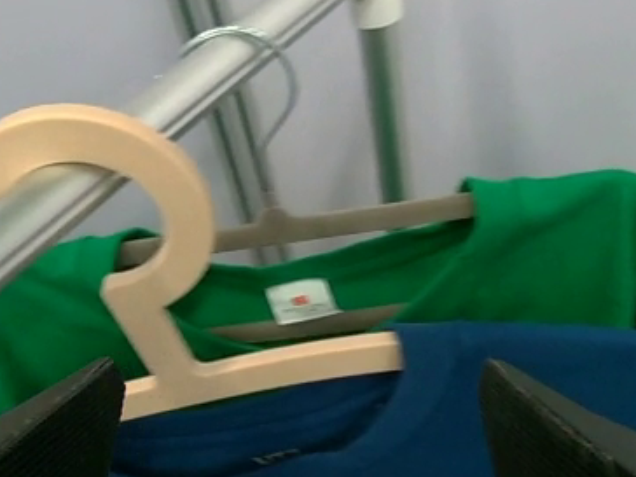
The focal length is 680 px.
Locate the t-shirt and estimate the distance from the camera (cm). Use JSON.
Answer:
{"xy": [449, 476], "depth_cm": 29.5}

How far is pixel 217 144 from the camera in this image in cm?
57.8

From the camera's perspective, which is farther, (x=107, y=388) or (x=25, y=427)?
(x=107, y=388)

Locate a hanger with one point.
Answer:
[273, 364]

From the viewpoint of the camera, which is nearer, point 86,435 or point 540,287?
point 86,435

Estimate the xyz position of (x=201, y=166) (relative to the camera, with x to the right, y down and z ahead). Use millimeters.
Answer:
(-97, -59, 573)

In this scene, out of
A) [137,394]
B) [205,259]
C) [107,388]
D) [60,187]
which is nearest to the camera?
[107,388]

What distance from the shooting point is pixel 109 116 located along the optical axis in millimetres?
202

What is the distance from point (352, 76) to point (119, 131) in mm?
328

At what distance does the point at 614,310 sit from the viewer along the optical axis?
0.317 metres

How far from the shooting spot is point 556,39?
0.412 metres

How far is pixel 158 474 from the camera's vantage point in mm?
306

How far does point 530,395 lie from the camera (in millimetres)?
121

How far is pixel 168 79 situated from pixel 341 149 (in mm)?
331

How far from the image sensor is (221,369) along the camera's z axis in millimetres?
261

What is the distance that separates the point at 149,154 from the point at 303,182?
404mm

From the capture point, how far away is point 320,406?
0.280 meters

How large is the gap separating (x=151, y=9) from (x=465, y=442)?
36.7 centimetres

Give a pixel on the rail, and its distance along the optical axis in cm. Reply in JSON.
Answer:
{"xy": [14, 241], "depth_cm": 18.8}

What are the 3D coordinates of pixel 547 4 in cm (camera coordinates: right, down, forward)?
(13.2, -13.4, 40.2)
